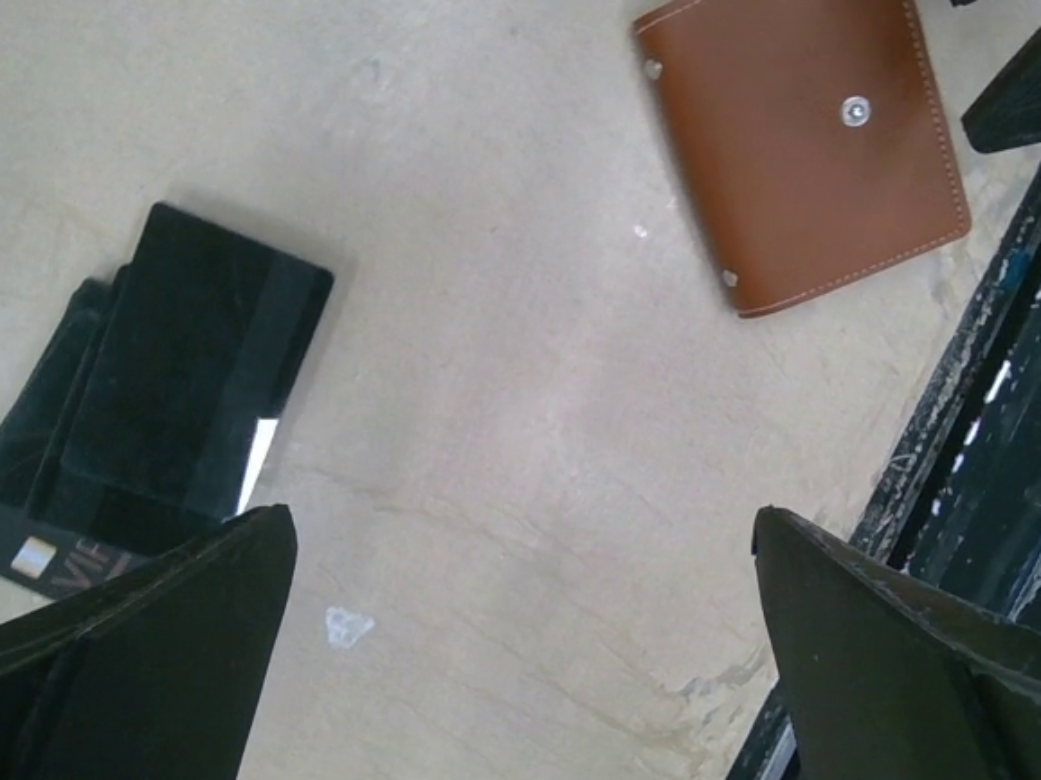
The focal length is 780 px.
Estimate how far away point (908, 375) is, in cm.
30.8
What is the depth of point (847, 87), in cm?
23.7
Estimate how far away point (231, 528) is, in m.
0.123
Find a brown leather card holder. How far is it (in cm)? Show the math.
Position in the image: (786, 53)
Endpoints: (680, 165), (933, 78)
Apparent size = √((933 − 680)² + (165 − 78)²) = 268 px
Actual size ≈ 8.1 cm
Distance = focal length × actual size / apparent size = 780 × 8.1 / 268 = 23.6 cm
